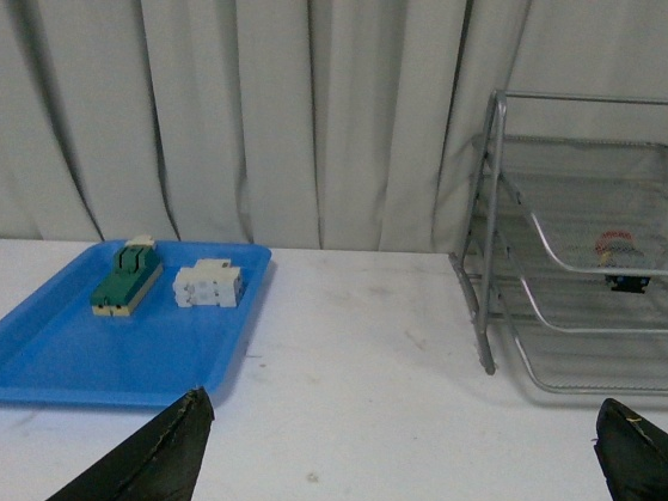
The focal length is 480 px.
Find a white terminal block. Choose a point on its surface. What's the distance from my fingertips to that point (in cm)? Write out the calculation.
Where the fingertips would meet: at (395, 394), depth ≈ 10.2 cm
White terminal block: at (212, 281), depth ≈ 59.1 cm
Forward = object depth - fingertip depth = 59.1 - 10.2 = 48.9 cm
Right of the fingertips ≈ -18.4 cm
Down from the fingertips ≈ -3.7 cm
Total distance = √(forward² + right² + down²) = √(48.9² + (-18.4)² + (-3.7)²) = 52.4 cm
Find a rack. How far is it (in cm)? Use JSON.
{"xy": [623, 311], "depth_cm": 61.4}
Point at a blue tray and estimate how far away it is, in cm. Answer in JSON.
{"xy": [51, 353], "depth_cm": 51.6}
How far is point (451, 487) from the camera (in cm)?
38.5
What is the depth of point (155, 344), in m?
0.532
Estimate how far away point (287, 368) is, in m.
0.504
